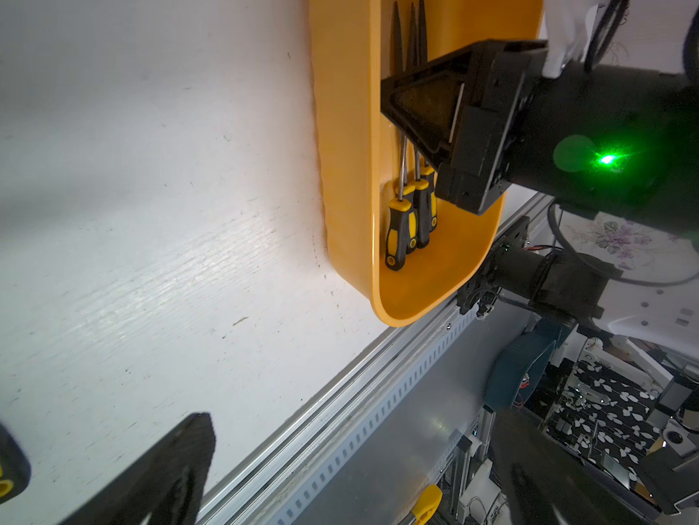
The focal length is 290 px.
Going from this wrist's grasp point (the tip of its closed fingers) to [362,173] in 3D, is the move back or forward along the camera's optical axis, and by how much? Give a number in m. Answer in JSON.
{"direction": "forward", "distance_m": 0.057}

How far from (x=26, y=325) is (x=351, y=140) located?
6.52 inches

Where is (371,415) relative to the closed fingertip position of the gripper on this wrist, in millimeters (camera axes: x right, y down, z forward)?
(26, 125, 264)

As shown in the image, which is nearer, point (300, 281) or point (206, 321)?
point (206, 321)

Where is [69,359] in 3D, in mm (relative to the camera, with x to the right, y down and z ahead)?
(-134, 43, 143)

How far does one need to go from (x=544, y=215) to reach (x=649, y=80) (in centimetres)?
52.2

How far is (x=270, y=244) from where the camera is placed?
7.58 inches

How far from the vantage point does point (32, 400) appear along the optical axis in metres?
0.140

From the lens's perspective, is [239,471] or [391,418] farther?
[391,418]

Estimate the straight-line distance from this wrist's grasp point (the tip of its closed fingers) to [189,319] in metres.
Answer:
0.125

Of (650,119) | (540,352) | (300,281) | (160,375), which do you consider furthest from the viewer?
(540,352)

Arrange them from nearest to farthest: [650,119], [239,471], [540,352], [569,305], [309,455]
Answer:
[650,119] < [239,471] < [309,455] < [569,305] < [540,352]

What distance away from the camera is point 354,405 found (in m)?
0.329

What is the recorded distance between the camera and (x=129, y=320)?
0.506 feet

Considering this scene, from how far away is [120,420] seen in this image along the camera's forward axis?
16.8 cm

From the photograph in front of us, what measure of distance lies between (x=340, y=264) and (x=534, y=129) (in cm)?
13.4

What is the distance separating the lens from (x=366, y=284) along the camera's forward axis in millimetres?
185

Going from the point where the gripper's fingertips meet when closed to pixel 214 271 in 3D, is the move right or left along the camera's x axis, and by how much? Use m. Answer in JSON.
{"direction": "left", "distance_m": 0.081}

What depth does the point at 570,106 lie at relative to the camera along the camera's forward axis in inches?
4.97

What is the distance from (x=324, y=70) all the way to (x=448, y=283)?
7.01 inches

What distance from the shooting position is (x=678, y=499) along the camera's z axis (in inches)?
20.19

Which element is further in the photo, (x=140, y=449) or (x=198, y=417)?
(x=140, y=449)

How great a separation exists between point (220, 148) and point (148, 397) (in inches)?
5.54

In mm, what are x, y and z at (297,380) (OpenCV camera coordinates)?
(-45, 94, 254)

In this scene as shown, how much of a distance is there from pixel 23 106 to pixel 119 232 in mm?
52

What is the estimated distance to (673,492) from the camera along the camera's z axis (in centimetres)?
54.2

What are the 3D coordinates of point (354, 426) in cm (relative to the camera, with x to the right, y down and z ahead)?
(0.6, 17.6, 34.0)
